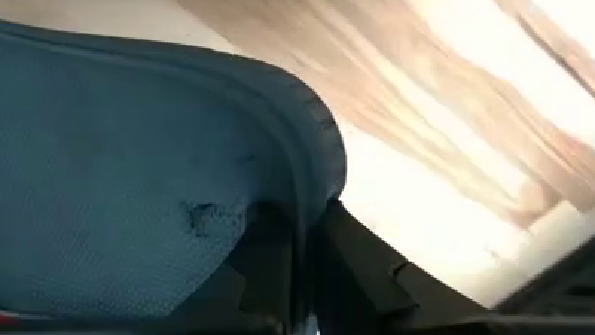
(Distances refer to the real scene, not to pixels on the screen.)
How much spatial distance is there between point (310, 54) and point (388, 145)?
0.07 metres

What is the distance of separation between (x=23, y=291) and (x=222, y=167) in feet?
0.30

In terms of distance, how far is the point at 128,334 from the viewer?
3.5 centimetres

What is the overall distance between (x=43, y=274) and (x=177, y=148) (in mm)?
70

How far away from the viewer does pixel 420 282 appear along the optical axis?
0.07 metres

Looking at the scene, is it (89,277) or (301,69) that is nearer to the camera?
(89,277)

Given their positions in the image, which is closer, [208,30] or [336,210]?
[336,210]

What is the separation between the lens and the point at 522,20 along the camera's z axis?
22.8 cm

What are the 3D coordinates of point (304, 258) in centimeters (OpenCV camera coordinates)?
(0.1, 1.7, 9.2)

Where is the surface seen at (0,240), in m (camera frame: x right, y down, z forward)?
(-0.098, 0.024, 0.152)

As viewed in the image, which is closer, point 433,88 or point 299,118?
point 299,118

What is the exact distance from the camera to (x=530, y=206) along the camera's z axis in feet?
0.91

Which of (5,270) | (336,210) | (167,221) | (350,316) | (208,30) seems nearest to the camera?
(350,316)

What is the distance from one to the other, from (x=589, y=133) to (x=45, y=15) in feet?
0.93

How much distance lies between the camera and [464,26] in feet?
0.75

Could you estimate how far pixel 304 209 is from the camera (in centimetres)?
9.8

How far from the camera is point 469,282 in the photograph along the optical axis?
0.997ft

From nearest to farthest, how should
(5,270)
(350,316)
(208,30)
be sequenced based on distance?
(350,316)
(5,270)
(208,30)

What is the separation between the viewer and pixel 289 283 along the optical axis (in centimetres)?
7.1

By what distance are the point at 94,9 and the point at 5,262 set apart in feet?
0.43

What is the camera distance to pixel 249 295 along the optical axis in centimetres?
6.4

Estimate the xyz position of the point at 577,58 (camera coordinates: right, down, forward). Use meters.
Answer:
(0.134, -0.052, 0.237)

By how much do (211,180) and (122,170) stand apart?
0.097 feet
